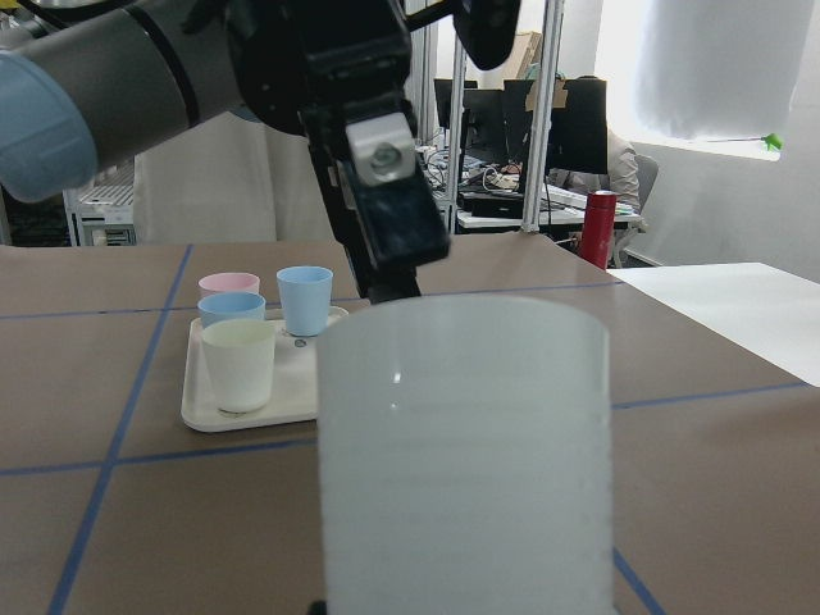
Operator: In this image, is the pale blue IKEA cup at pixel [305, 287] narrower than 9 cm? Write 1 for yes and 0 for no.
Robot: 1
